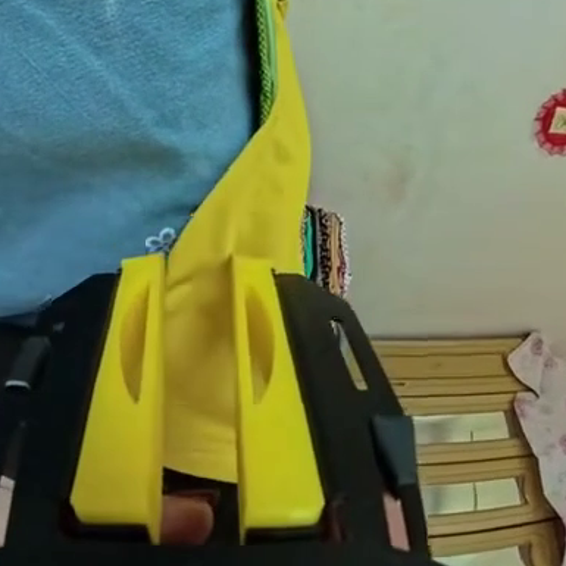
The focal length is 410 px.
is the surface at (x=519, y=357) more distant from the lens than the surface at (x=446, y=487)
yes
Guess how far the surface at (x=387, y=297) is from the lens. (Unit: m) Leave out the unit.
2.70
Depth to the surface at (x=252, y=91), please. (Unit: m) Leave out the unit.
0.23
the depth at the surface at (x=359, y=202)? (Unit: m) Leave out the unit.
2.06
